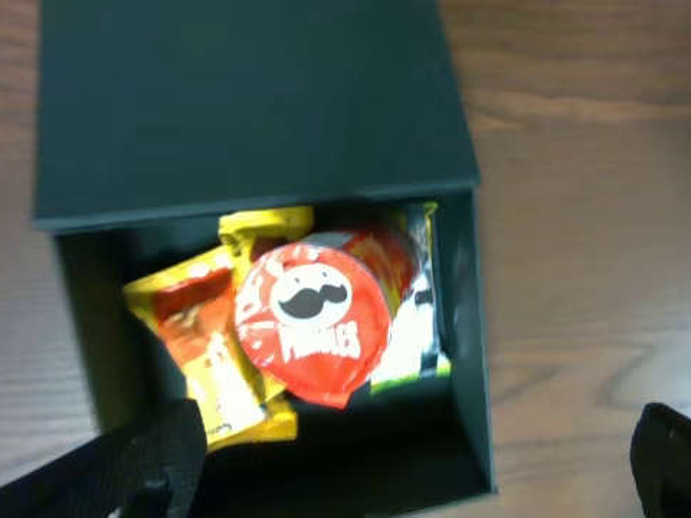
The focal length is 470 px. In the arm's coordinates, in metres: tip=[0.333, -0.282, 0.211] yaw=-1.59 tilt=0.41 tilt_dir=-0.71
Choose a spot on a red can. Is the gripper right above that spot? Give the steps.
Red can: pixel (327, 285)
Where the gripper would land: (344, 303)
Gap right in the image ≈ -0.006 m
Gap up in the image ≈ 0.007 m
Image right, in the arm's axes = (cos(yaw), sin(yaw)) = (cos(-1.59), sin(-1.59)) = (-0.019, -1.000)
Image up, in the arm's axes = (-sin(yaw), cos(yaw)) = (1.000, -0.019)
Move = gap right × image right + gap up × image up = -0.006 × (-0.019, -1.000) + 0.007 × (1.000, -0.019) = (0.007, 0.006) m
New position = tip + move = (0.333, -0.282) + (0.007, 0.006) = (0.340, -0.276) m
Length of the move = √(0.007² + 0.006²) = 0.009 m
Lined up (within 0.02 m)? 0.009 < 0.02, so yes
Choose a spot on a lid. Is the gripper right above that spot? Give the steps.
Lid: pixel (233, 105)
Where the gripper would land: (344, 303)
Gap right in the image ≈ -0.046 m
Gap up in the image ≈ 0.087 m
Image right, in the arm's axes = (cos(yaw), sin(yaw)) = (cos(-1.59), sin(-1.59)) = (-0.019, -1.000)
Image up, in the arm's axes = (-sin(yaw), cos(yaw)) = (1.000, -0.019)
Move = gap right × image right + gap up × image up = -0.046 × (-0.019, -1.000) + 0.087 × (1.000, -0.019) = (0.088, 0.044) m
New position = tip + move = (0.333, -0.282) + (0.088, 0.044) = (0.421, -0.238) m
Length of the move = √(0.088² + 0.044²) = 0.098 m
Lined up (within 0.02 m)? 0.098 ≥ 0.02, so no
